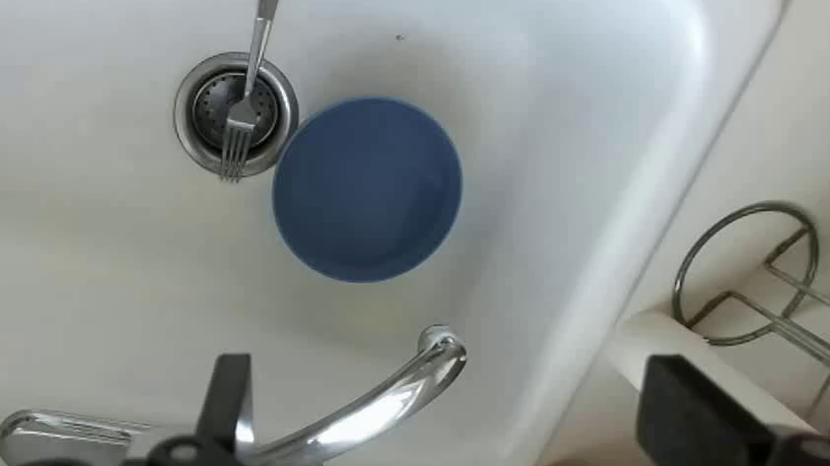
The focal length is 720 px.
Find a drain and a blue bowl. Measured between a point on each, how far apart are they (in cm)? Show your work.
Drain: pixel (209, 93), depth ≈ 65.2 cm
Blue bowl: pixel (367, 183), depth ≈ 67.2 cm
Offset in the image plane ≈ 16.4 cm
Depth offset = 67.2 - 65.2 = 2.0 cm
Straight-line distance = √(offset in the image plane² + depth offset²) = √(16.4² + 2.0²) = 16.5 cm
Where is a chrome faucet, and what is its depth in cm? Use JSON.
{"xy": [37, 434], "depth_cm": 54.1}
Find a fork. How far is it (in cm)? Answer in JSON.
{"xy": [240, 122], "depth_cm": 66.9}
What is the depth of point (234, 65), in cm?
64.2
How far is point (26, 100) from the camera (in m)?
0.623
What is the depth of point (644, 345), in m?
0.575
